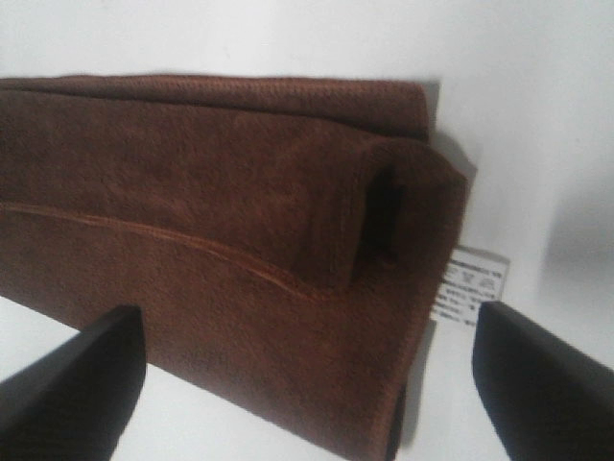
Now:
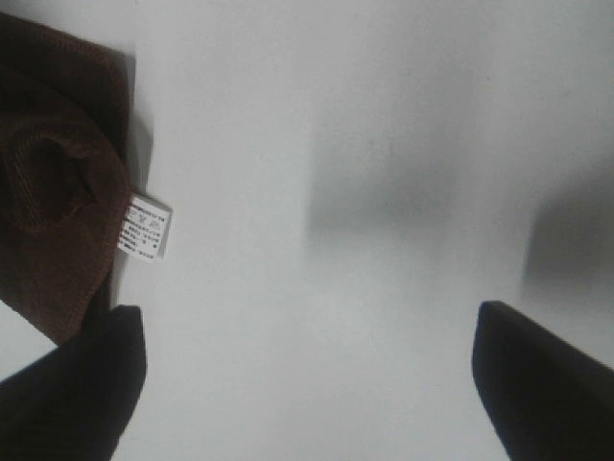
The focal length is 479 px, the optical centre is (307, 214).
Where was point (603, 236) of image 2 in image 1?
out of view
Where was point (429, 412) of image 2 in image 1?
out of view
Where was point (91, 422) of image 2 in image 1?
on the gripper
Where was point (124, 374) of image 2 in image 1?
on the gripper
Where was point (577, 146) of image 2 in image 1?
out of view
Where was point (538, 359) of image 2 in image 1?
on the gripper
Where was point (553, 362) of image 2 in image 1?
on the gripper
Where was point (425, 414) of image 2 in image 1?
out of view
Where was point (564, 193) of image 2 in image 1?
out of view
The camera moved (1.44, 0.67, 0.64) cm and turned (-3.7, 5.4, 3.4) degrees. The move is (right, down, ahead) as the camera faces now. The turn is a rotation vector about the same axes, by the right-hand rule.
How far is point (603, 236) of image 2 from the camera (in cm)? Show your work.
Match in image 1: out of view, so can't triangulate
Depth by eye: about 14.4 cm
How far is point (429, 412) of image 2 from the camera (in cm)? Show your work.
Match in image 1: out of view, so can't triangulate
Depth by eye: about 18.2 cm
